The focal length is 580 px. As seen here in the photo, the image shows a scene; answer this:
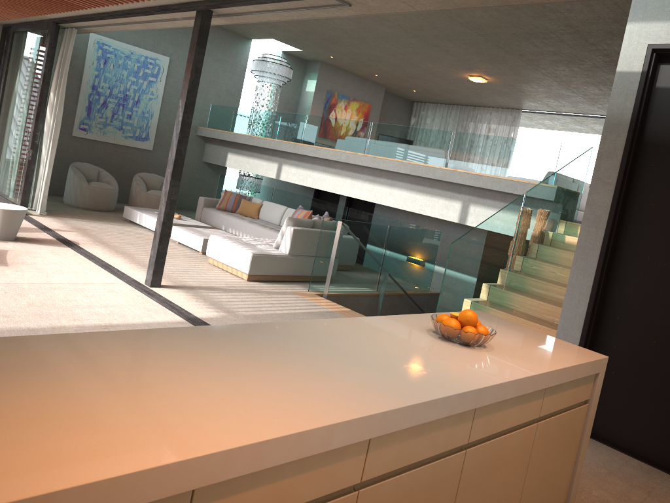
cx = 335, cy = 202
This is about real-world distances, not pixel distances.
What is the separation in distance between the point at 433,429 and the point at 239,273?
18.5 ft

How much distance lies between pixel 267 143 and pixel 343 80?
4888mm

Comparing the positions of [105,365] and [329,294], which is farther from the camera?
[329,294]

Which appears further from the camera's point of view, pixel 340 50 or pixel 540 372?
pixel 340 50

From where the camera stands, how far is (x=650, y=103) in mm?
4403

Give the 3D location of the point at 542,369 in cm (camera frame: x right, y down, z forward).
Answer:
(92, 74, 256)

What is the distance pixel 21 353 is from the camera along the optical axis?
1.61 meters

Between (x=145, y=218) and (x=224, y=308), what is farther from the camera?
(x=145, y=218)

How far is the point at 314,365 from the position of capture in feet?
6.59

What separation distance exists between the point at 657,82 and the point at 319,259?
4.39 m

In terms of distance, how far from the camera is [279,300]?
667 cm

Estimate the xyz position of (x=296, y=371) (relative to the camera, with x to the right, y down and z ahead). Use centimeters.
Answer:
(-13, 56, 191)

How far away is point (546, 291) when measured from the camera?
6287mm

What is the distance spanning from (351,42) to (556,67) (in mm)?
4125

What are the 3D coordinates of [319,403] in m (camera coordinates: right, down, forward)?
(-0.04, 0.59, 1.69)

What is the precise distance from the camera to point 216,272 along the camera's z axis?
24.4 feet

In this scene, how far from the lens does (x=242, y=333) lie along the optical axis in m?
2.20

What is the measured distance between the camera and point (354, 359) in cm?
215

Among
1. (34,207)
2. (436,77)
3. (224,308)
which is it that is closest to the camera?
(224,308)

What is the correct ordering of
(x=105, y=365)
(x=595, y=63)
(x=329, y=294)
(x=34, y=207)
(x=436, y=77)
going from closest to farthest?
(x=105, y=365) < (x=329, y=294) < (x=34, y=207) < (x=595, y=63) < (x=436, y=77)

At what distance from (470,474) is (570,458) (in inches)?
42.2

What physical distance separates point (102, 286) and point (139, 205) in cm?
567

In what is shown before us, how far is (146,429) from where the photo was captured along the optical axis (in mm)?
1335
